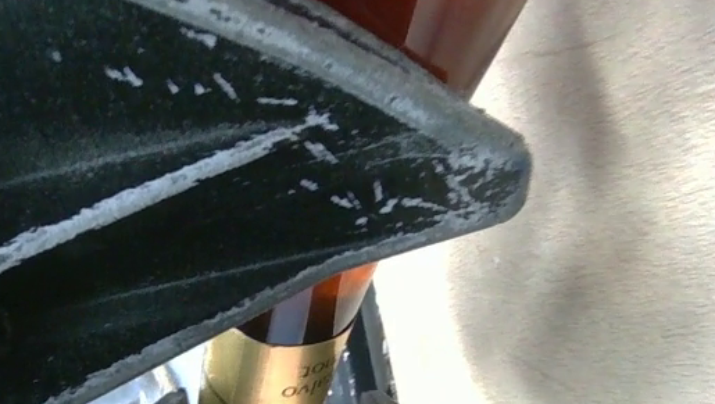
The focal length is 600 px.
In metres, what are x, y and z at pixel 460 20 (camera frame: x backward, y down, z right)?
(-0.080, -0.023, 0.012)

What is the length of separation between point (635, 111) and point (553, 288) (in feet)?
0.137

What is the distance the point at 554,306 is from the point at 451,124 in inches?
3.18

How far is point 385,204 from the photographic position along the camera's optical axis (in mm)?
79

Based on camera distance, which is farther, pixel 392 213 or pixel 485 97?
pixel 485 97

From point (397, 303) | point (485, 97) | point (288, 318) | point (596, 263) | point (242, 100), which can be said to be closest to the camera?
point (242, 100)

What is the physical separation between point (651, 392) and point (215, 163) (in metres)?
0.098

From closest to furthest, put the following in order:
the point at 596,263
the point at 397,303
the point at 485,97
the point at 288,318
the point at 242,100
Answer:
the point at 242,100
the point at 288,318
the point at 596,263
the point at 485,97
the point at 397,303

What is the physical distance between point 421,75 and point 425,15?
1.0 centimetres

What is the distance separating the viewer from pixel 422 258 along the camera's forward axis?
18.4 cm

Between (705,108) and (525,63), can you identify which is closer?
(705,108)

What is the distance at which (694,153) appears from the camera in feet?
0.363

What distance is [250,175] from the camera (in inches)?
2.75

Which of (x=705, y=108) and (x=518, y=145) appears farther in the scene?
(x=705, y=108)

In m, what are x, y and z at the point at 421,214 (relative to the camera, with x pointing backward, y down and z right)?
(-0.081, 0.002, 0.008)

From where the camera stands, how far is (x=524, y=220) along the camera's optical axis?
0.479 feet

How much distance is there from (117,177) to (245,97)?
0.016 meters

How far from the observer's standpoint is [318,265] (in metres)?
0.080

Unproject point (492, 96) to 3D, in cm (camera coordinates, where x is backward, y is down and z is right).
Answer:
(-15.3, -2.5, 3.2)

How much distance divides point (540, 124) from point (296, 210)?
0.269 ft

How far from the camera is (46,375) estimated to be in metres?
0.070

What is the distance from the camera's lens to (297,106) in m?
0.066

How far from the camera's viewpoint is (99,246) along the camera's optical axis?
70 mm
